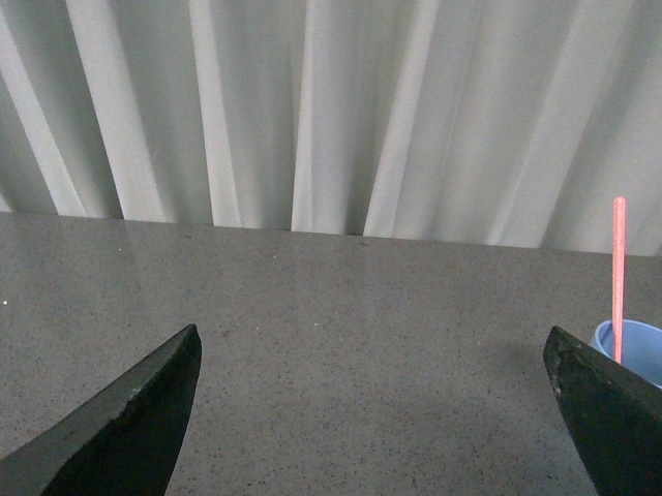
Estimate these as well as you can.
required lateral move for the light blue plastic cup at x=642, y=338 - Right
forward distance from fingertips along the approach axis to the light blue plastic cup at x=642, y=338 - 202 mm
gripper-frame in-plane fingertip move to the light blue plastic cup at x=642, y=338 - Right by 272 mm and down by 180 mm
